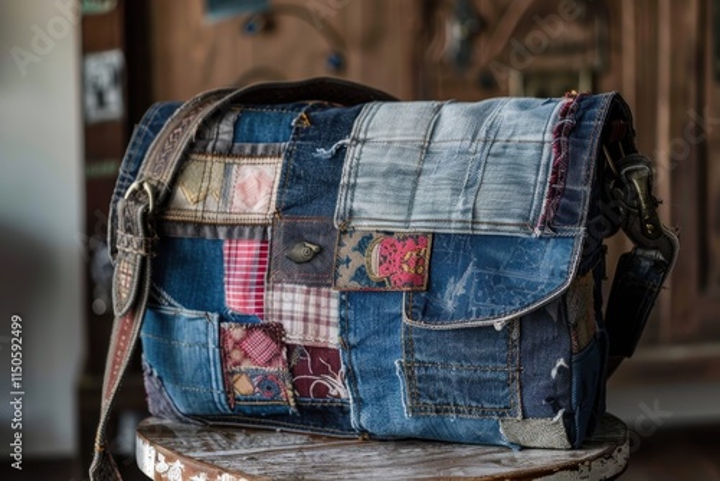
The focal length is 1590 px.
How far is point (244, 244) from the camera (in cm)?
132.7
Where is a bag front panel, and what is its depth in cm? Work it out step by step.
Position in the image: (372, 280)
Edges: (156, 258), (579, 301)
Size in the image = sqrt((579 - 156)^2 + (301 - 258)^2) = 425 px
Actual size: about 34.7 cm
Depth = focal length * actual size / size in the image = 1590 * 34.7 / 425 = 129.8 cm
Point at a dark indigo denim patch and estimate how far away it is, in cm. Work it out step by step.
Position in the image: (546, 362)
Edges: (545, 416), (547, 304)
Size in the image = sqrt((547 - 545)^2 + (416 - 304)^2) = 112 px
Actual size: about 8.8 cm
Depth = focal length * actual size / size in the image = 1590 * 8.8 / 112 = 124.9 cm
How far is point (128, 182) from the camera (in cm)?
137.9
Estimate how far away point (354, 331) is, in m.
1.284
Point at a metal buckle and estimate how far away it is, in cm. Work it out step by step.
Position in the image: (638, 193)
Edges: (606, 146), (657, 238)
Size in the image = sqrt((657 - 606)^2 + (238 - 146)^2) = 105 px
Actual size: about 8.5 cm
Depth = focal length * actual size / size in the image = 1590 * 8.5 / 105 = 128.7 cm
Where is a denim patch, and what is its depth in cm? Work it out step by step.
Position in the image: (448, 167)
Edges: (342, 182), (549, 153)
Size in the image = sqrt((549 - 342)^2 + (182 - 153)^2) = 209 px
Actual size: about 16.9 cm
Depth = focal length * actual size / size in the image = 1590 * 16.9 / 209 = 128.6 cm
